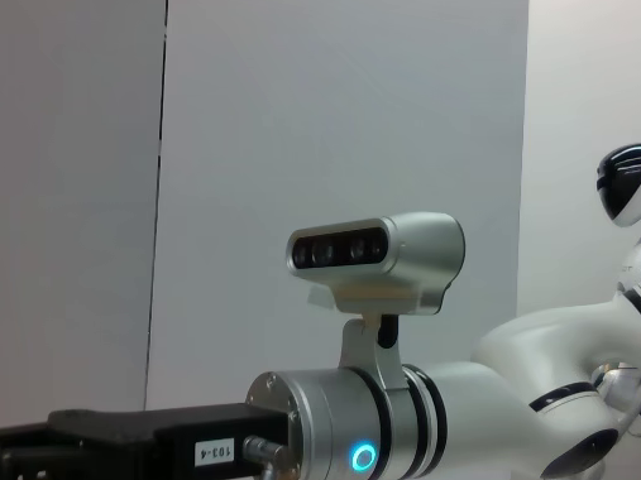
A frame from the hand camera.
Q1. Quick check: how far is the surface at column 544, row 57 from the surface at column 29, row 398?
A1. 2.176 metres.

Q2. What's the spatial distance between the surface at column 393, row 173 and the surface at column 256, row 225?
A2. 0.162 metres.

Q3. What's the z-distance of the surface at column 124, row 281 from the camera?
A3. 0.815 metres.

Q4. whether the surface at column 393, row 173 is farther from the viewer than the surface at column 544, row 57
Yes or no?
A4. No.

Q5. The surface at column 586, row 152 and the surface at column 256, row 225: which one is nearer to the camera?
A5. The surface at column 256, row 225.

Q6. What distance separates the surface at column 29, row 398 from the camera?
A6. 0.655 metres.

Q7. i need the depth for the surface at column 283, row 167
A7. 0.851 metres.

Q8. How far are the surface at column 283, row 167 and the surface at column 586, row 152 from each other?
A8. 1.836 metres.

